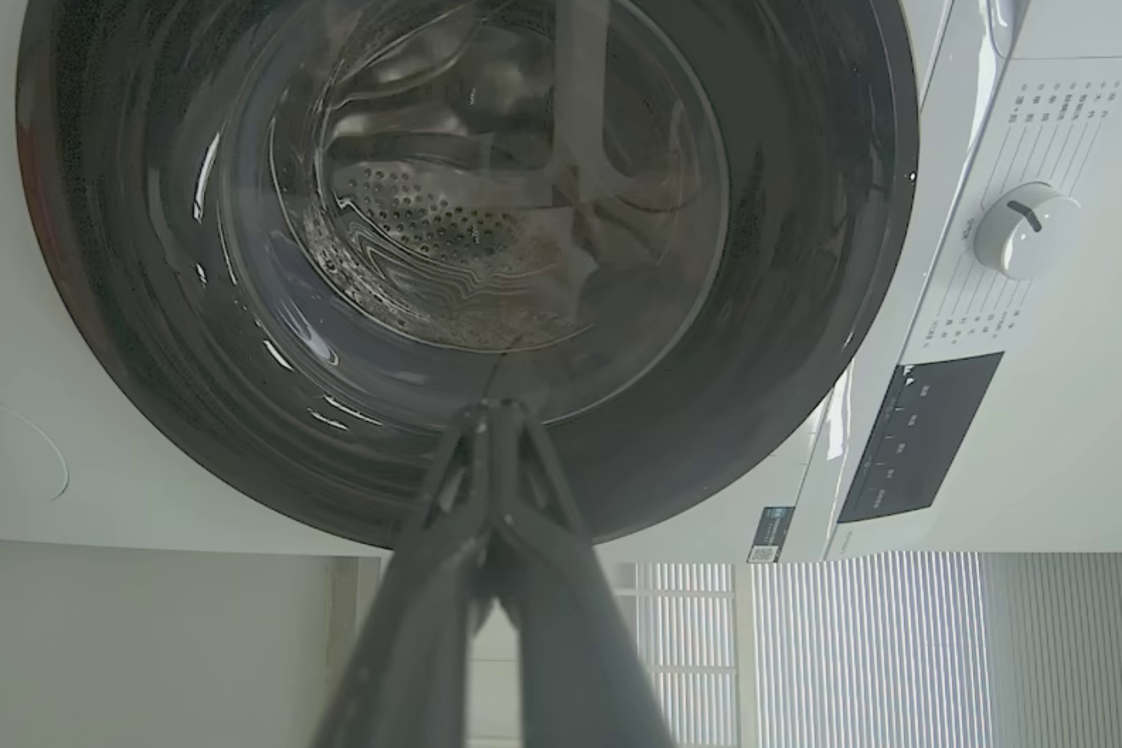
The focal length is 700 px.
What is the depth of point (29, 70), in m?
0.36
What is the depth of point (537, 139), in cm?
44.1
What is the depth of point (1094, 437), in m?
0.56
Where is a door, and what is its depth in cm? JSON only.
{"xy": [809, 245], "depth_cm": 39.5}
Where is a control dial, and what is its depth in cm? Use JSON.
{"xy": [1026, 231], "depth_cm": 41.7}
